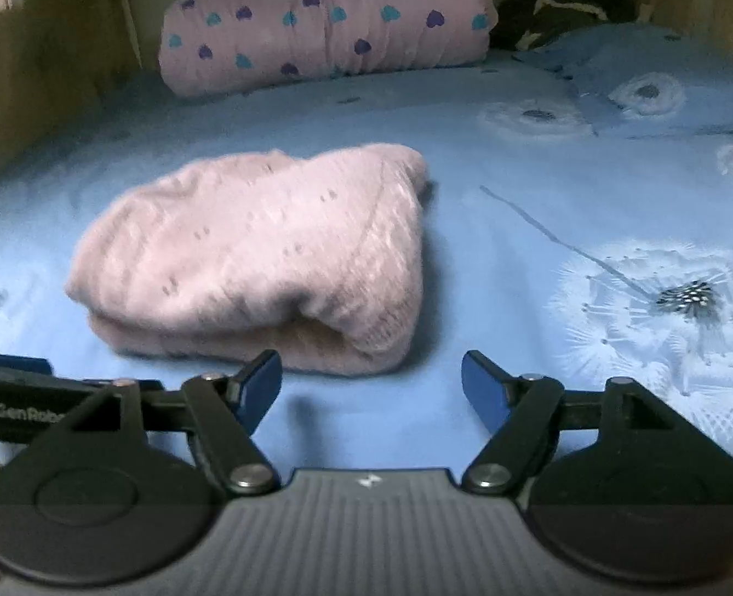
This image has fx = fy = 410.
Operator: how much further back is the surface at (183, 283) compared to the surface at (269, 384)
A rough figure will do.
Robot: 5 cm
Operator: What distance separates the surface at (531, 348) from the camera? A rough figure will do.
Robot: 18 cm
Operator: Can you tell how far the surface at (245, 189) is from the camera? A rough figure will do.
Robot: 25 cm
Operator: What depth does the camera see the surface at (169, 96) at? A rough figure will do.
Robot: 119 cm
Operator: camera to the surface at (542, 191) distance pls
A rough figure will do.
Robot: 31 cm
Operator: How far away does the surface at (705, 155) sit from the point where this was shot? A rough figure will do.
Robot: 32 cm
